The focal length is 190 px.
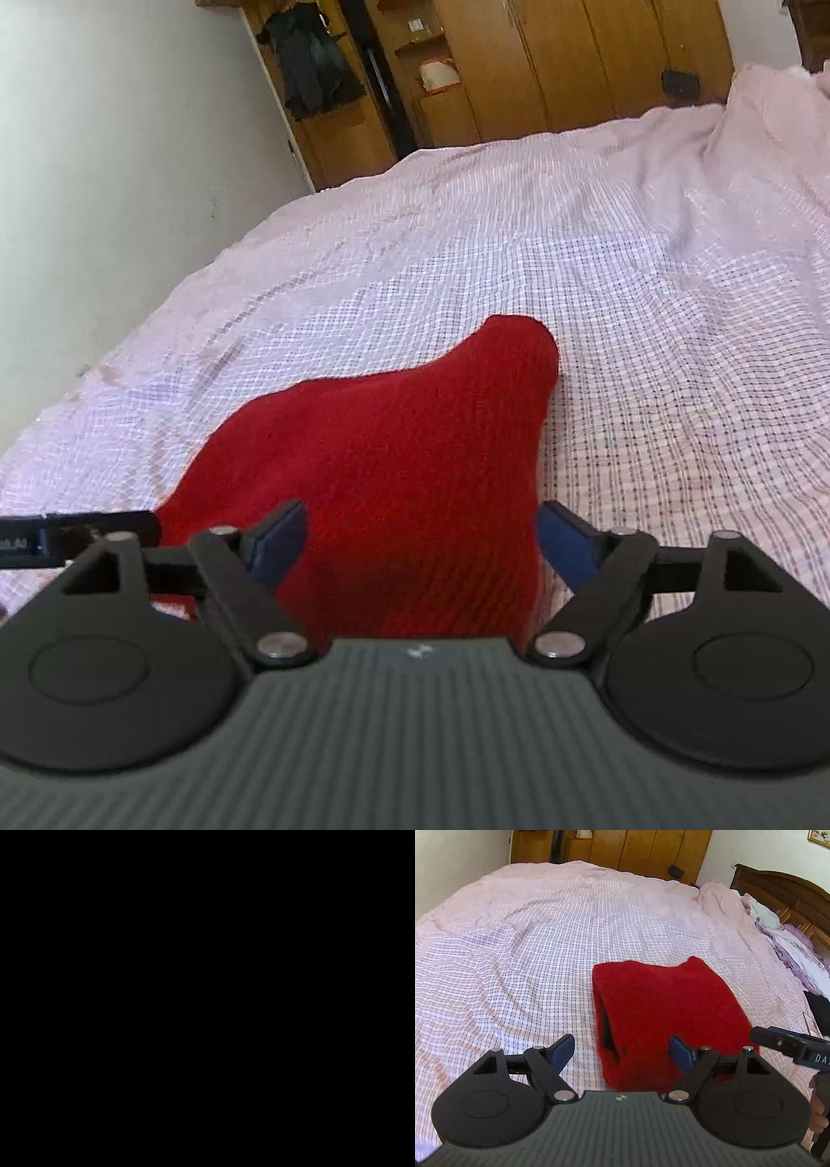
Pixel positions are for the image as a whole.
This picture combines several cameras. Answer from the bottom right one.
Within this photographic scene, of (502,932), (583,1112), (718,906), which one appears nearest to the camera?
(583,1112)

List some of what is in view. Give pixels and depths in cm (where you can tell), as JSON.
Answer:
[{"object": "dark wooden headboard", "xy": [783, 892]}, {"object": "red knitted garment", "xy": [663, 1011]}, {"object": "pink checked bedspread", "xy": [518, 946], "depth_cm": 35.3}]

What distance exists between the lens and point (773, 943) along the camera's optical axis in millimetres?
757

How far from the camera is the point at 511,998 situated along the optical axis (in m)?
0.27

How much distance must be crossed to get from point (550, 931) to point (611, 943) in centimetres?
15.0

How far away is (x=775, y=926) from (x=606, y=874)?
117.6cm

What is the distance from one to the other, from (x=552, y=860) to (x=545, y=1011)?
300.6 centimetres

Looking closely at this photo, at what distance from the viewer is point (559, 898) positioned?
599 mm

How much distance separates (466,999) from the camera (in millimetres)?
240

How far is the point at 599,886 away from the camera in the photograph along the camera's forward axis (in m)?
0.80

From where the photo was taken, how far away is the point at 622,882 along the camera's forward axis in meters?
0.91

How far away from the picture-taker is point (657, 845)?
201.8 centimetres

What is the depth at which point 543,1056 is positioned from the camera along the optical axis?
97mm

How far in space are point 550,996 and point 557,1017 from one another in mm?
43

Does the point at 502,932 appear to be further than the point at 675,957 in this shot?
No

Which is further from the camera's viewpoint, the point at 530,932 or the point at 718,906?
the point at 718,906

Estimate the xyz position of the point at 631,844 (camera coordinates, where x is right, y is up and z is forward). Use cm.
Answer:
(12.9, 197.5, 200.0)

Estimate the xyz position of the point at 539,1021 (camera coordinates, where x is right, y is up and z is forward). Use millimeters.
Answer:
(-118, -39, 258)
